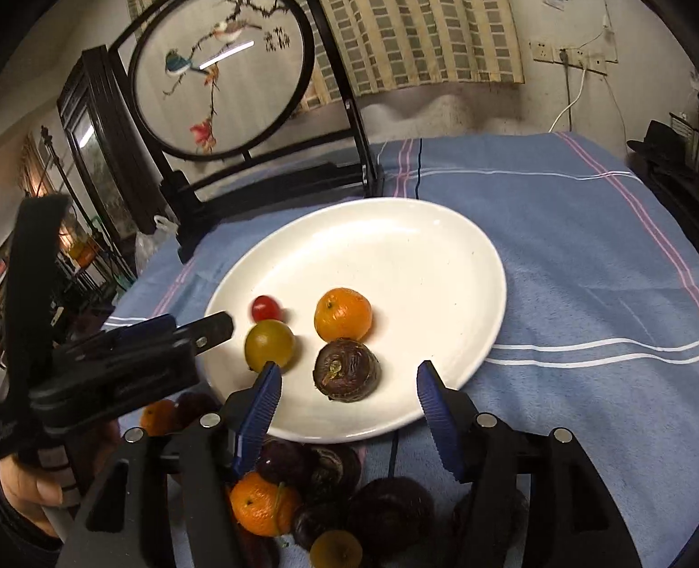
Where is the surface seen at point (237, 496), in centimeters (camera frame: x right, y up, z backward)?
(-6.4, -12.0, -11.4)

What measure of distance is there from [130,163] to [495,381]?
1719 mm

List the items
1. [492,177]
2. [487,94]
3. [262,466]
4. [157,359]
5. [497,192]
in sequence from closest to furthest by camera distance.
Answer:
1. [157,359]
2. [262,466]
3. [497,192]
4. [492,177]
5. [487,94]

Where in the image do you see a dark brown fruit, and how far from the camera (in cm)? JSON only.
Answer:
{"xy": [347, 370], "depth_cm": 16.2}

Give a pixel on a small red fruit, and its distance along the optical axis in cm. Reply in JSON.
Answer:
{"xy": [265, 307], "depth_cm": 22.5}

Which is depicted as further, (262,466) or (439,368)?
(439,368)

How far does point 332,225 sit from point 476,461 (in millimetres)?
281

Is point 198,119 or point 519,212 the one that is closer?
point 519,212

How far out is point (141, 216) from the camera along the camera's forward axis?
1.181 meters

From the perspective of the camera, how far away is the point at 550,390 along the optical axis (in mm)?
134

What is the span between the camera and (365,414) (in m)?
0.154

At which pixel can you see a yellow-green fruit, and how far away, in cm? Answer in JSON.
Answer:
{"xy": [270, 344], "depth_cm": 18.5}

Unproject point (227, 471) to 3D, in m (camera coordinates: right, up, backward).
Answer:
(-0.034, -0.052, -0.059)

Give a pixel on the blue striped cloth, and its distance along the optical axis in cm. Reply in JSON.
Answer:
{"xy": [574, 259], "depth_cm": 19.9}

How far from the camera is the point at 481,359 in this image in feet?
0.442

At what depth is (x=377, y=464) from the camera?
13.9 centimetres

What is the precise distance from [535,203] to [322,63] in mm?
794

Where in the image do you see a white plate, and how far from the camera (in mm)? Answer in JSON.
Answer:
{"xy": [394, 241], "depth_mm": 275}

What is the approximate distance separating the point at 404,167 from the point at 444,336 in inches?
13.02

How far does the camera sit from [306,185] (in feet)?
1.260

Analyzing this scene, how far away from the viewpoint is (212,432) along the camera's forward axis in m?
0.066

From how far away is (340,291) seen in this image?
19.9 cm

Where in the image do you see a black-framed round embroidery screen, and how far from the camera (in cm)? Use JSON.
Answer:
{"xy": [222, 75], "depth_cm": 27.5}
